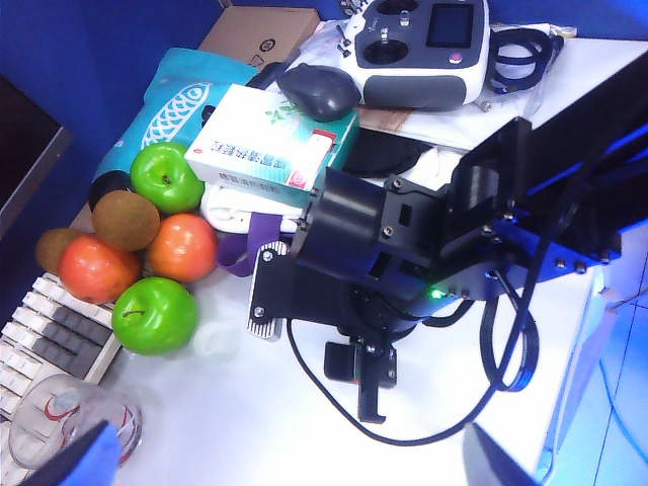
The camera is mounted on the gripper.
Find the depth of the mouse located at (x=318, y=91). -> 0.439 m
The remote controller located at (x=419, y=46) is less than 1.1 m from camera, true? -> yes
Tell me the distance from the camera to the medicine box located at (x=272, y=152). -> 0.447 m
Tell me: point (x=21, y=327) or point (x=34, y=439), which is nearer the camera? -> point (x=34, y=439)
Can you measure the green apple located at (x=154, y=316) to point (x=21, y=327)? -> 0.185 m
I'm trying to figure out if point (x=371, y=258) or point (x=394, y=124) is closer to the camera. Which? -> point (x=371, y=258)
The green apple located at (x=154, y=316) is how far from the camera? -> 0.455 m
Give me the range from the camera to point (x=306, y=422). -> 0.423 m
